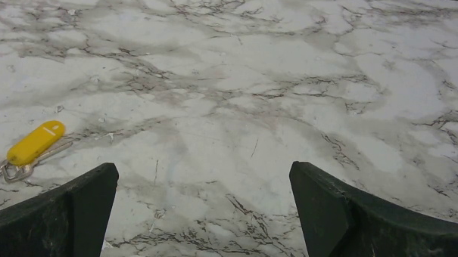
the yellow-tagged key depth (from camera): 24 cm.
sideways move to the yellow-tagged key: 14 cm left.
